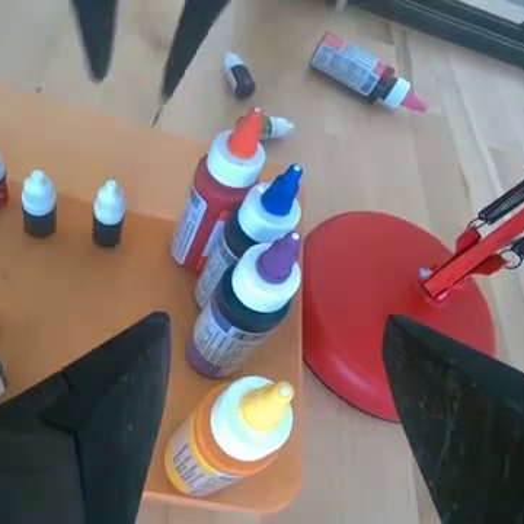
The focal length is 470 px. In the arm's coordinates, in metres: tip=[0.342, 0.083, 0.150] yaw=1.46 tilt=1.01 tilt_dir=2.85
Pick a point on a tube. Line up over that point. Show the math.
Tube: pixel (357, 64)
Where the gripper would land: (188, 449)
Offset right in the image ≈ 0.145 m
Offset up in the image ≈ 0.358 m
Image right, in the arm's axes = (cos(yaw), sin(yaw)) = (cos(1.46), sin(1.46)) = (0.111, 0.994)
Image up, in the arm's axes = (-sin(yaw), cos(yaw)) = (-0.994, 0.111)
Move = offset right × image right + offset up × image up = 0.145 × (0.111, 0.994) + 0.358 × (-0.994, 0.111) = (-0.340, 0.184) m
New position = tip + move = (0.342, 0.083) + (-0.340, 0.184) = (0.002, 0.267) m
Distance to move = √((-0.340)² + 0.184²) = 0.387 m
Already lined up (within 0.02 m)? 0.387 ≥ 0.02, so no
